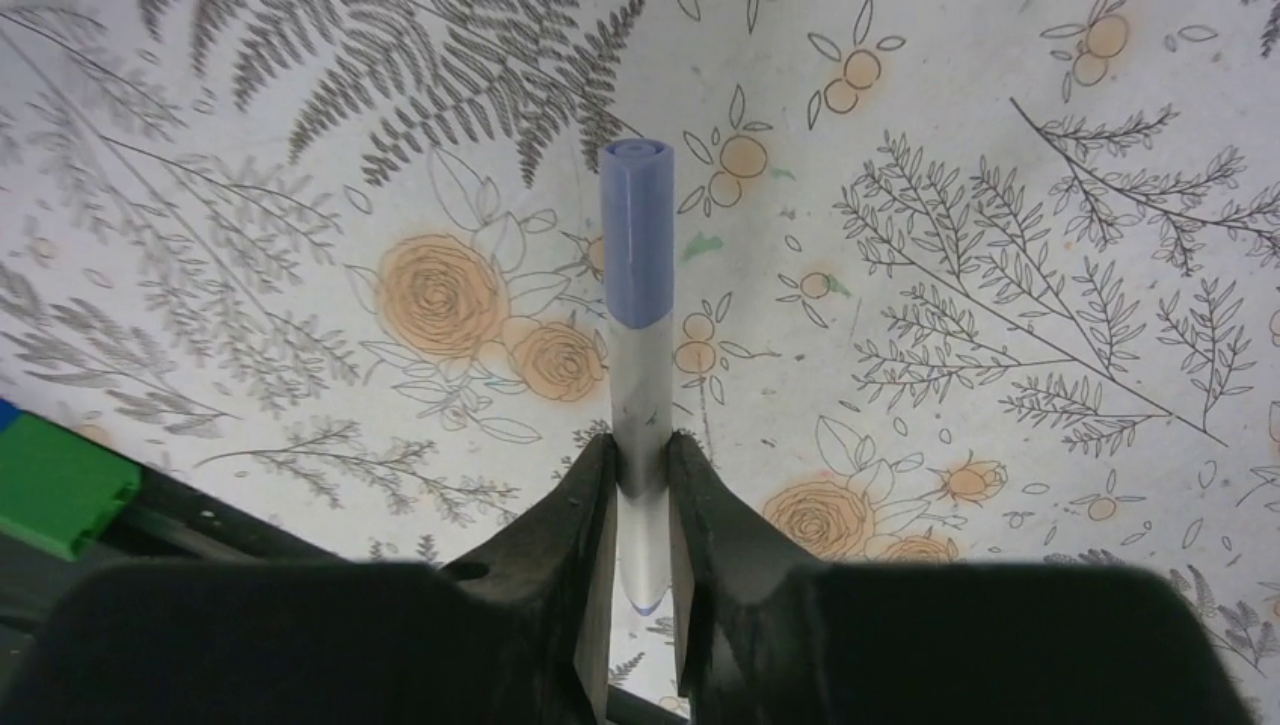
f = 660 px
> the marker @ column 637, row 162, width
12 mm
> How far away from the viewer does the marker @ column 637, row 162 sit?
102 mm
